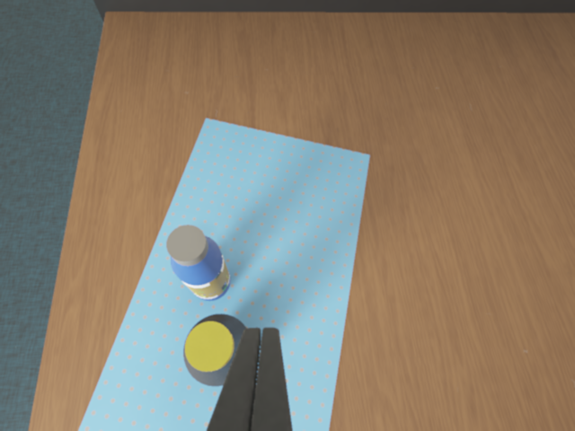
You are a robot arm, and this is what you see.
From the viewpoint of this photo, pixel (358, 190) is 0.45m away.
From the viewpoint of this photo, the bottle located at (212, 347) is 0.22m away.
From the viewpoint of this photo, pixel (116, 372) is 0.34m away.
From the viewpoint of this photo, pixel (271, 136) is 0.47m away.
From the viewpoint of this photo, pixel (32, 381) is 0.94m away.
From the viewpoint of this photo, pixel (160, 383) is 0.34m away.
